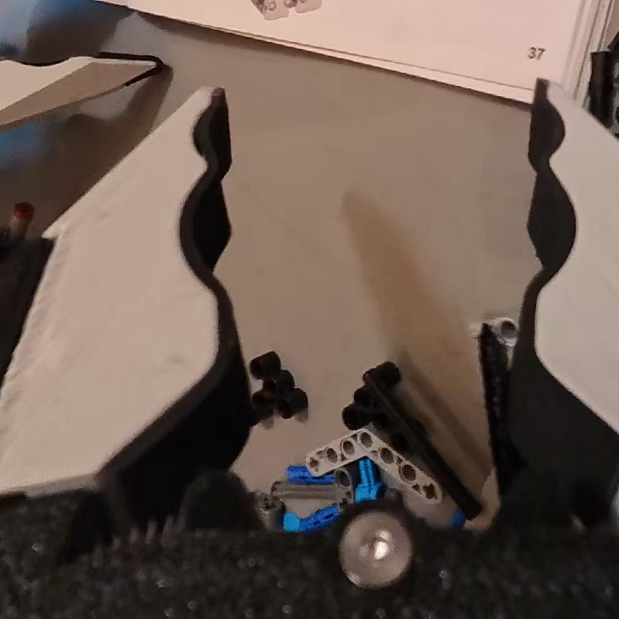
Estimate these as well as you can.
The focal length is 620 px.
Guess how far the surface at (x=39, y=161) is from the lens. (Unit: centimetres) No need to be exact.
About 31 centimetres from the camera.

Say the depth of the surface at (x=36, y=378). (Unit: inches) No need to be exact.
I'd say 3 inches.

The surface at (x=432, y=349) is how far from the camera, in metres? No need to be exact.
Approximately 0.19 metres.

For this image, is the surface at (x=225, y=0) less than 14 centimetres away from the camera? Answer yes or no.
no

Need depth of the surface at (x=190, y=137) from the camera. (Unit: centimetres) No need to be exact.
Estimated at 11 centimetres.

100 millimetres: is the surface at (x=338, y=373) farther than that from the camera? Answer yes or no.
yes

